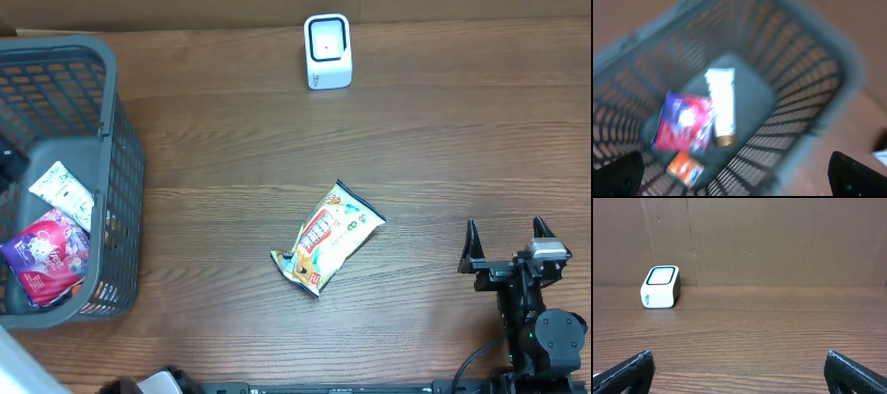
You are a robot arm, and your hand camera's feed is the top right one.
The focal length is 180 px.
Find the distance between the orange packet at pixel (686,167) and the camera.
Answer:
416 mm
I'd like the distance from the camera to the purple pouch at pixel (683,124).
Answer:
410 mm
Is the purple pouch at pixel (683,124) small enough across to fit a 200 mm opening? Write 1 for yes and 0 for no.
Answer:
1
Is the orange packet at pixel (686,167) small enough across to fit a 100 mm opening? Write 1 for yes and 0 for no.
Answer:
1
